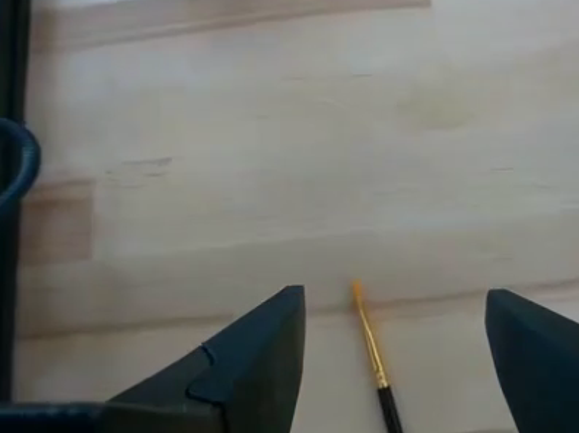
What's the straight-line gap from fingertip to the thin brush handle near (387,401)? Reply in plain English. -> From the end effector fingertips to the thin brush handle near (387,401) it is 0.101m.
